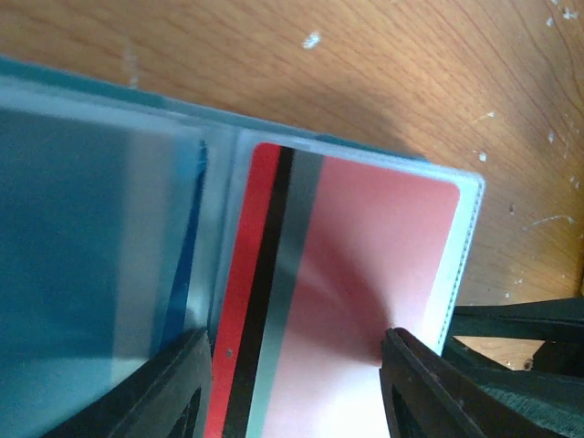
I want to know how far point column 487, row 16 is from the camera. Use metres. Close to 0.136 m.
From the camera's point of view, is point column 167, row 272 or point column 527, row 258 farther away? Point column 527, row 258 is more distant.
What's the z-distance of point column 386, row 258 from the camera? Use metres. I'd say 0.102 m.
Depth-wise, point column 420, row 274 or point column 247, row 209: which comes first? point column 247, row 209
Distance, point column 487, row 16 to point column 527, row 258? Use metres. approx 0.146 m
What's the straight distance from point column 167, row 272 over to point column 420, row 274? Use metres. It's about 0.072 m.
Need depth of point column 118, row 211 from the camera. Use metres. I'd say 0.072 m.
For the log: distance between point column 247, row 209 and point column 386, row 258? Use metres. ~0.043 m
